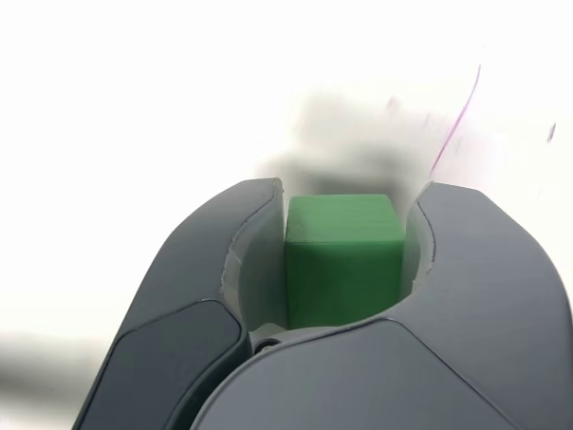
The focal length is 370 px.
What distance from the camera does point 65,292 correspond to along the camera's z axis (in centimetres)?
26.8

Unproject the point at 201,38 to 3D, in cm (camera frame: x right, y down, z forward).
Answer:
(-4.5, -9.4, 19.5)

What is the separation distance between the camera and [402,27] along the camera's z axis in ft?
0.609

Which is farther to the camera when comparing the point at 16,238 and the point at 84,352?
the point at 84,352

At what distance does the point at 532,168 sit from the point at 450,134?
5.1 centimetres

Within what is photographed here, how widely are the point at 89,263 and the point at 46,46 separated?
0.453 feet

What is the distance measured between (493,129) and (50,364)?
0.361 m

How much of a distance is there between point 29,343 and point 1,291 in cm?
4.9

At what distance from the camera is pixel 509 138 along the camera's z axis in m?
0.201

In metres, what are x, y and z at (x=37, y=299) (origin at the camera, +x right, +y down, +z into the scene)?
(-0.186, 0.063, 0.272)

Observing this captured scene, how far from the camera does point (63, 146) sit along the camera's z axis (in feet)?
0.736

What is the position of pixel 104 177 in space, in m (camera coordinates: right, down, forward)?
(-0.114, -0.023, 0.230)

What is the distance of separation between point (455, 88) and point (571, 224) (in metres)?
0.108

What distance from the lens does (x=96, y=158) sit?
0.226 meters

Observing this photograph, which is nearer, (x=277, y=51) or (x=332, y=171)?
(x=277, y=51)

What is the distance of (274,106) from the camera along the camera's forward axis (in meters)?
0.206

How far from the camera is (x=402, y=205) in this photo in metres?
0.221

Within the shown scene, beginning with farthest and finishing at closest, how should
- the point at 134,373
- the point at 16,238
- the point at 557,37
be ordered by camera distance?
1. the point at 16,238
2. the point at 557,37
3. the point at 134,373

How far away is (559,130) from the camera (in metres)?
0.198

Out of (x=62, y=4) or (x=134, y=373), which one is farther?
(x=62, y=4)

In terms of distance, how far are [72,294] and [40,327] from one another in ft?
0.157

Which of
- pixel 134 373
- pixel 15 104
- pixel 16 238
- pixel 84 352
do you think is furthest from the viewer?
pixel 84 352

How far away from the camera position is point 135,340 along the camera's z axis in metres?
0.069
